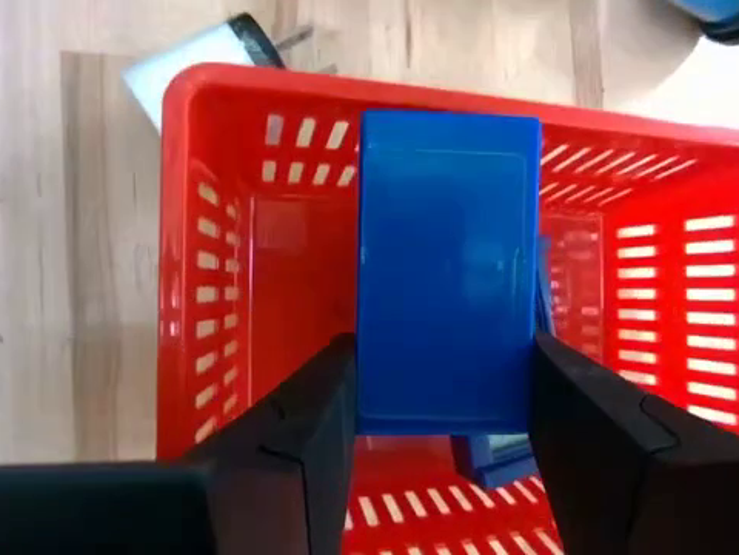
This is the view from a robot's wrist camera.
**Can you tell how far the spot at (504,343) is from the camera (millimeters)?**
97mm.

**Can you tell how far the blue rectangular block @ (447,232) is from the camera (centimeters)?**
9.7cm.

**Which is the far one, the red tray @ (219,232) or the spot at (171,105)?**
The red tray @ (219,232).

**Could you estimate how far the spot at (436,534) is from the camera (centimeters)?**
13.0cm.

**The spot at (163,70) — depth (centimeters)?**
11.8cm.

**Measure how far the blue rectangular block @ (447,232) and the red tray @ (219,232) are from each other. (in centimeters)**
5.2cm.

